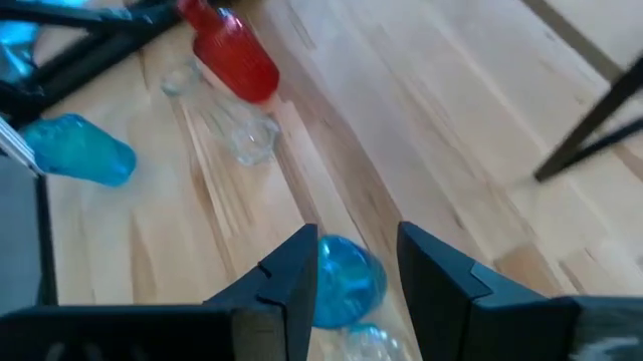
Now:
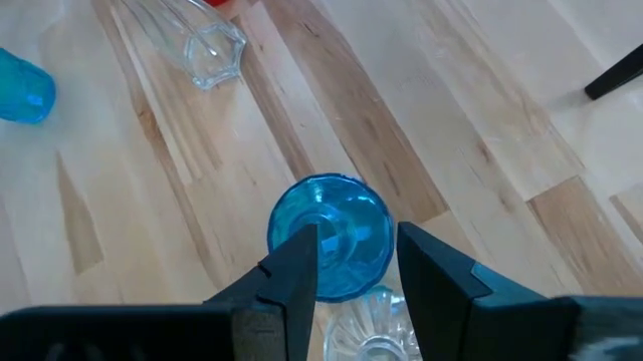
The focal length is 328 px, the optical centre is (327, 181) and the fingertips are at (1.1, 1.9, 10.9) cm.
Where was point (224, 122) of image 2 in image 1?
[259, 191]
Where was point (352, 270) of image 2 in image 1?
[346, 304]
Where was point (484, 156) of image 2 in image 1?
[458, 224]
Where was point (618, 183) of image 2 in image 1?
[563, 248]
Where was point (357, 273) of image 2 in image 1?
[351, 306]
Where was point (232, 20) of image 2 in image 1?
[269, 114]
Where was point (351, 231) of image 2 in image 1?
[341, 275]
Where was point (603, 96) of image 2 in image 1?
[546, 179]
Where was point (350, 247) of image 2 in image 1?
[342, 290]
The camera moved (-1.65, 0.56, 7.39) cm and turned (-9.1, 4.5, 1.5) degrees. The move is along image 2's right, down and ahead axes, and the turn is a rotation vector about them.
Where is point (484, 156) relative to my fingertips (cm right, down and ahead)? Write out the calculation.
Match in image 1: (458, 224)
Lens distortion: small
Without the rotation = (458, 224) rotated by (9.1, -4.5, -1.5) degrees = (428, 168)
Parallax in x = 428 - 484 = -56 px
Pixels from centre = 428 - 327 = 101 px
Depth = (focal length * move right - pixels from centre * move ahead) / parallax = (328 * (-1.65) - 101 * 7.39) / (-56) = (-541.2 - 746.39) / (-56) = -1287.59 / (-56) = 23.0 cm
Right of the camera = (x - centre x) * depth / focal length = (484 - 327) * 23.0 / 328 = 11.0 cm
Down from the camera = (y - centre y) * depth / focal length = (156 - 181) * 23.0 / 328 = -1.8 cm
From the fingertips = (right, down, depth) - fingertips = (11.0, -1.8, 23.0) - (1.1, 1.9, 10.9) = (9.9, -3.7, 12.1) cm
Between the fingers? no
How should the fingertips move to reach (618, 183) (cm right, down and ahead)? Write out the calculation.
Match in image 1: (563, 248)
Lens distortion: small
Without the rotation = (563, 248) rotated by (9.1, -4.5, -1.5) degrees = (523, 188)
Parallax in x = 523 - 618 = -95 px
Pixels from centre = 523 - 327 = 196 px
Depth = (focal length * move right - pixels from centre * move ahead) / parallax = (328 * (-1.65) - 196 * 7.39) / (-95) = (-541.2 - 1448.44) / (-95) = -1989.64 / (-95) = 20.9 cm
Right of the camera ~ 18.8 cm
Down from the camera ~ 0.1 cm
From the fingertips = (right, down, depth) - fingertips = (18.8, 0.1, 20.9) - (1.1, 1.9, 10.9) = (17.7, -1.8, 10.0) cm
Between the fingers? no
